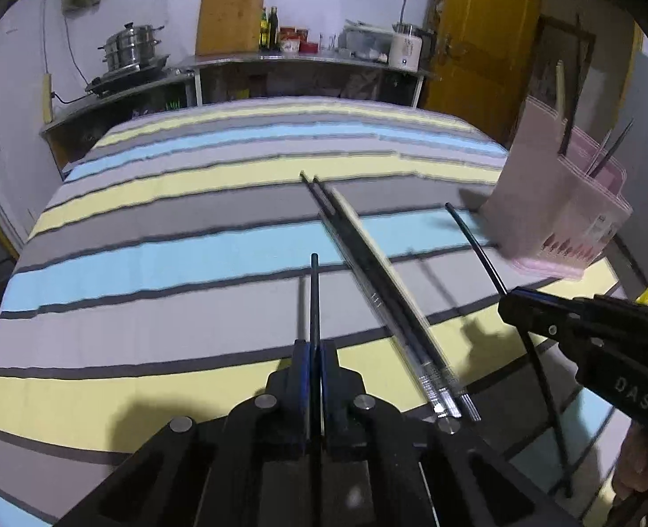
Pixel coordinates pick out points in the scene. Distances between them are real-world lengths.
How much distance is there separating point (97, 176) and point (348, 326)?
1.094 ft

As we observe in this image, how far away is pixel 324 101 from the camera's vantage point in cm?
43.5

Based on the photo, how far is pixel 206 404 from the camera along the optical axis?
11.4 centimetres

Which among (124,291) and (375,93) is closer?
(124,291)

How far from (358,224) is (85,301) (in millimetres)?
215

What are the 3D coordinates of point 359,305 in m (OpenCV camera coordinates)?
(0.021, 0.025, 0.164)

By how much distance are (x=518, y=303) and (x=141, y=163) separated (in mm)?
375

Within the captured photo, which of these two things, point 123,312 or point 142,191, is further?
point 142,191

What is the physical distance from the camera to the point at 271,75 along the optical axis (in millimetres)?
1136

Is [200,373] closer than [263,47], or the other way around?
[200,373]

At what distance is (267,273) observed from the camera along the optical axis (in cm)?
17.2

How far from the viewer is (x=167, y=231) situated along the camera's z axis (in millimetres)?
186

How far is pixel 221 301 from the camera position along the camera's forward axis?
6.10 inches

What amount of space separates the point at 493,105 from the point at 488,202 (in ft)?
5.671

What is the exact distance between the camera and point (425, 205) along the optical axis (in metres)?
0.242

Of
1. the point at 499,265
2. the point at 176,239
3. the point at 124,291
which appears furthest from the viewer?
the point at 499,265

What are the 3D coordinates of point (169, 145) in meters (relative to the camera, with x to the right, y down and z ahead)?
(-0.195, -0.154, 0.285)

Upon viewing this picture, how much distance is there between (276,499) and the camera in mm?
88

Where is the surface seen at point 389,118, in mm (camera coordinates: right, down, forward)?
(115, -252, 416)

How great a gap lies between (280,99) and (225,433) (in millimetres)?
505

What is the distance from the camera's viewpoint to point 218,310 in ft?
0.493

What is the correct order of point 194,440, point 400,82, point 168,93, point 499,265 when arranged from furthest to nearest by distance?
1. point 400,82
2. point 168,93
3. point 499,265
4. point 194,440

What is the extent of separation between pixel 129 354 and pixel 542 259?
337mm
